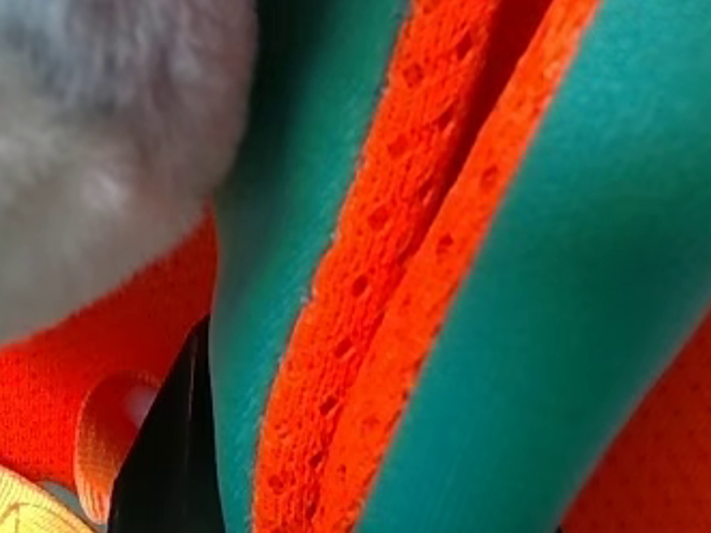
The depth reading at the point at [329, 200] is 0.066 m.
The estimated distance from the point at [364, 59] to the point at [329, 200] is 0.011 m.
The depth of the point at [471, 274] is 0.063 m.
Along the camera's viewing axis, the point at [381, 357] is 0.067 m out.
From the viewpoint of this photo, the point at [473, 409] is 0.065 m away.
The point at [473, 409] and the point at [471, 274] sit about 0.011 m from each other.
